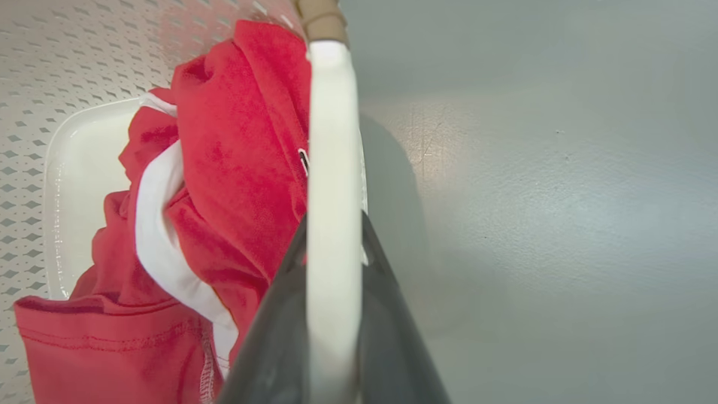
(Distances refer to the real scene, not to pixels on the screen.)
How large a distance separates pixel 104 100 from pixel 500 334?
0.299 m

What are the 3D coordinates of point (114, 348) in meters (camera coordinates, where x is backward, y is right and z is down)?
(-0.160, -0.111, 0.066)

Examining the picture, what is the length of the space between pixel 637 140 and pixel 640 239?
0.054 meters

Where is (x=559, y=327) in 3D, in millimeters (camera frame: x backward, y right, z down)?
(-205, 112, 70)

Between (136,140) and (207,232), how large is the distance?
0.085m

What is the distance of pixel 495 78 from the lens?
8.85 inches

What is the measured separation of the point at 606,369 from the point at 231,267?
20.2 centimetres

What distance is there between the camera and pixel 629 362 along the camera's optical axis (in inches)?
7.66

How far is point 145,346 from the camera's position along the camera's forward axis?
162 mm

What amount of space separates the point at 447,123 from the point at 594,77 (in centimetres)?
8.4

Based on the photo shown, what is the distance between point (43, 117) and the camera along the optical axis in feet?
0.788

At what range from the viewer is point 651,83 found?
20.3 centimetres

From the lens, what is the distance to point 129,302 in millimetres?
167

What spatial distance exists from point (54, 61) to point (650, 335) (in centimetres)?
37.0

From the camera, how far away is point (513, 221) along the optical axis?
0.215 meters

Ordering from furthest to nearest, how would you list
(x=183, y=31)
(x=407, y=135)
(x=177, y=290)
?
(x=407, y=135) > (x=183, y=31) > (x=177, y=290)

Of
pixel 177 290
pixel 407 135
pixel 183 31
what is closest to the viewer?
pixel 177 290

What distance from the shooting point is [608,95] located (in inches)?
8.20

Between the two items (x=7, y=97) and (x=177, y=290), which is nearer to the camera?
(x=177, y=290)

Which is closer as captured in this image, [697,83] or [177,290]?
[177,290]

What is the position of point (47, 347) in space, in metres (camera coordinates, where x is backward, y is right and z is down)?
(-0.172, -0.154, 0.072)

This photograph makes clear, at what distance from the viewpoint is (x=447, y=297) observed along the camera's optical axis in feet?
0.721
